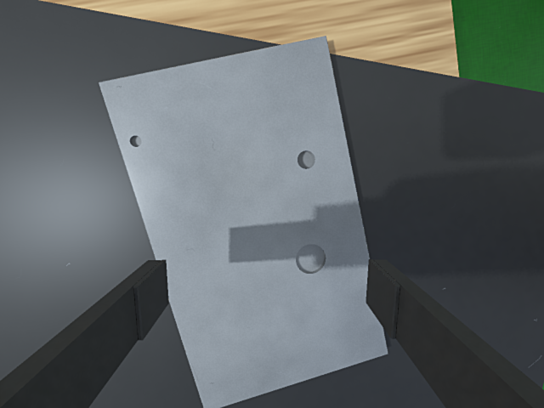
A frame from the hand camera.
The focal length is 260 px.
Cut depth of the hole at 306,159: 0.6 centimeters
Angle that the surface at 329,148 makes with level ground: 0°
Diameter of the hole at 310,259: 1.9 centimeters
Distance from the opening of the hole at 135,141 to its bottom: 0.3 centimeters
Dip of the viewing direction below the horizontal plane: 80°
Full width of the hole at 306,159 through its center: 1.1 centimeters
